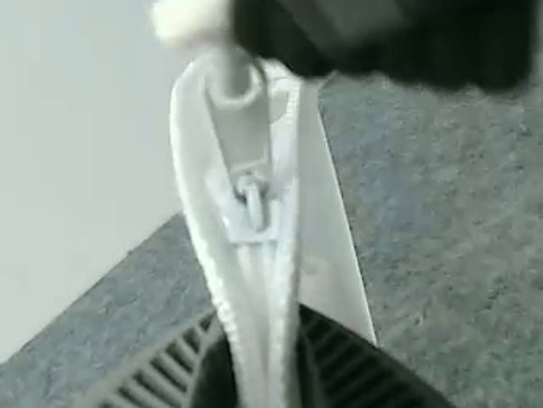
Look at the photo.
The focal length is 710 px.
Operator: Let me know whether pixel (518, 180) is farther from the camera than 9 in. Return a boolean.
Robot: True
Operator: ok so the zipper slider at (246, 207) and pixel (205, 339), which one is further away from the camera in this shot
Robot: zipper slider at (246, 207)
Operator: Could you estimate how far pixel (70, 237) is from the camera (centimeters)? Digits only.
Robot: 56.4
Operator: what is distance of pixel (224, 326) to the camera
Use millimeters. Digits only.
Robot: 119
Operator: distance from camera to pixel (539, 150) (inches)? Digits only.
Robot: 14.3
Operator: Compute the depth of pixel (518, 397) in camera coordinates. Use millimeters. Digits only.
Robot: 283
